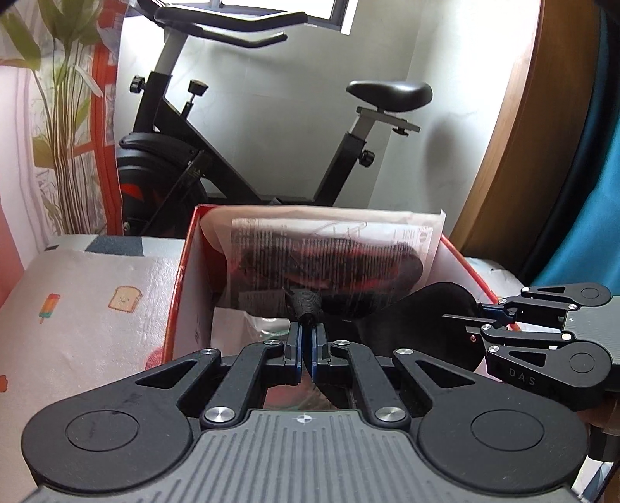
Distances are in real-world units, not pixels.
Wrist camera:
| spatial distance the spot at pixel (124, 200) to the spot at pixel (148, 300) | 0.580 m. |
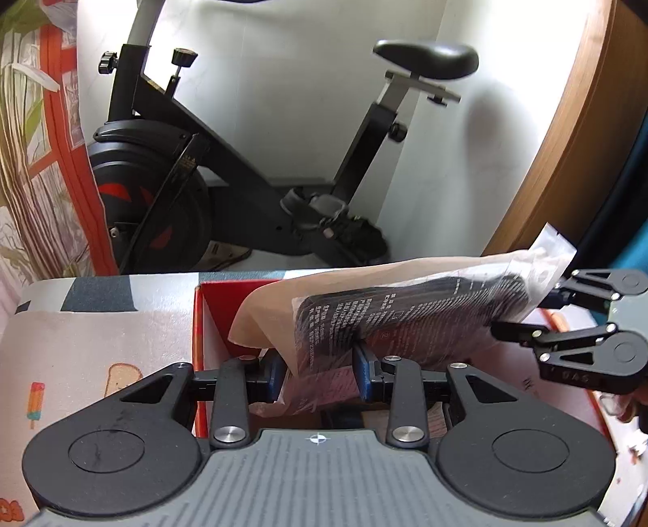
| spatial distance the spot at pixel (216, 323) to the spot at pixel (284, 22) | 0.853 m. |
